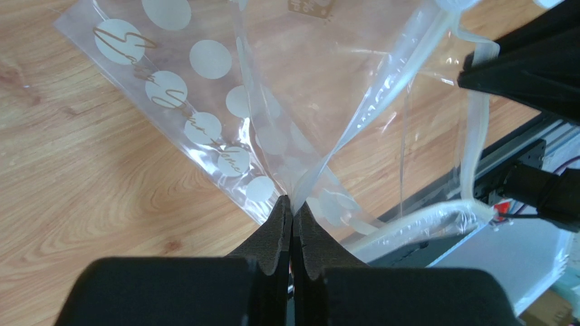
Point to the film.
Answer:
(204, 102)

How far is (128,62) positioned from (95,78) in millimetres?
25

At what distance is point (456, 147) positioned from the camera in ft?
1.40

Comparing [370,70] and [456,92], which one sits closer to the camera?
[370,70]

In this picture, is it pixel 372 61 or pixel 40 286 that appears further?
pixel 372 61

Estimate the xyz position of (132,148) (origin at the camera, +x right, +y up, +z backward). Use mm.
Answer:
(-129, 14, -234)

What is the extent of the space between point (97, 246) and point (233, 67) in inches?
7.50

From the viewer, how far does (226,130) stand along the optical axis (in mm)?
264

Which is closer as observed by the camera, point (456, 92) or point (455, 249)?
point (456, 92)

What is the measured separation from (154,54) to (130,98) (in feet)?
0.12

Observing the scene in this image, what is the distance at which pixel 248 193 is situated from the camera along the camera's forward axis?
0.30 meters

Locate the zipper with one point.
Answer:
[476, 143]

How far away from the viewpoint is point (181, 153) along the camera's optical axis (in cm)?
25.3

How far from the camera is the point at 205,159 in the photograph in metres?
0.26

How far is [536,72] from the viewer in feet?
0.55

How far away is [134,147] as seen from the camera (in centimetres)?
23.5

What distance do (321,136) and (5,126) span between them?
0.25 m

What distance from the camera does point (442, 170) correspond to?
0.43 meters

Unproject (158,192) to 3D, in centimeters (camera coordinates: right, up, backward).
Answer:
(-11.8, -2.3, -25.5)
